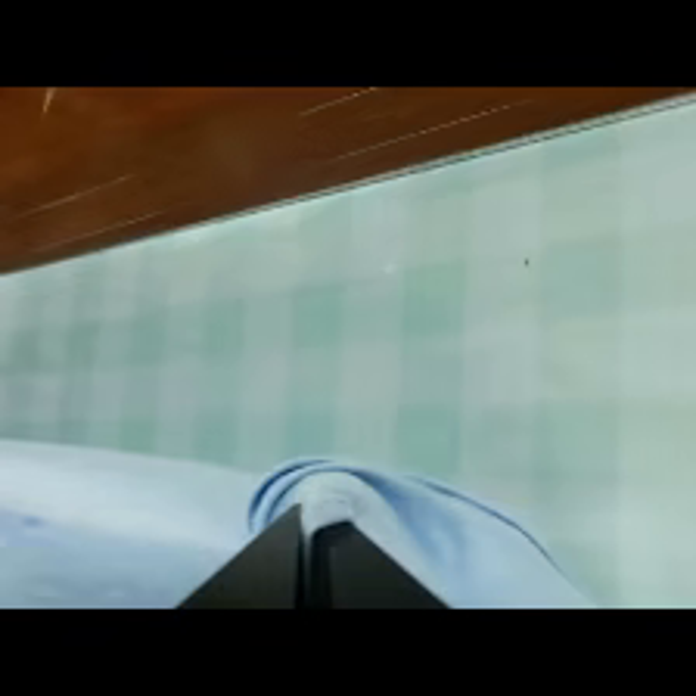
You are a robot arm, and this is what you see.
Query: Depth-wise, point (548, 281) or point (284, 321): which comes first?
(A) point (284, 321)
(B) point (548, 281)
Result: B
Query: I need to know if point (526, 315) is closer than 20 cm to the camera.
(A) Yes
(B) No
Result: B
Query: So how far away from us is point (309, 219) in this picture?
(A) 192.0 cm
(B) 384.4 cm
(C) 95.9 cm
(D) 47.9 cm
Result: D
